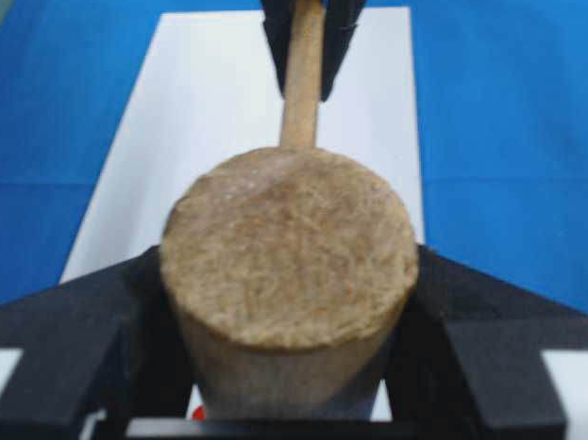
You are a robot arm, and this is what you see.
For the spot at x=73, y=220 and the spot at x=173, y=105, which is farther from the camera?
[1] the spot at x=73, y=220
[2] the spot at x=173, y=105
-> [2] the spot at x=173, y=105
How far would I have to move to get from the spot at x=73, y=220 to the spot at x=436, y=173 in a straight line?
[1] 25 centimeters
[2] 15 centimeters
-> [1] 25 centimeters
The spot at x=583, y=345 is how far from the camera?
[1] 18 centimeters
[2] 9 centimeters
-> [2] 9 centimeters
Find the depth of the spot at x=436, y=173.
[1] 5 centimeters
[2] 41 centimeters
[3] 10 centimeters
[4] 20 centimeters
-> [2] 41 centimeters
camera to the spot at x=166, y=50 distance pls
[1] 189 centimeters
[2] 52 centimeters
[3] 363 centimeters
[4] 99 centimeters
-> [2] 52 centimeters
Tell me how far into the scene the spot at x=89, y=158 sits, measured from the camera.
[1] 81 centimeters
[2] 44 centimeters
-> [2] 44 centimeters
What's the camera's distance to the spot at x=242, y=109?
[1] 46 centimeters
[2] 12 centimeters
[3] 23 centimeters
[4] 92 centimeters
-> [1] 46 centimeters
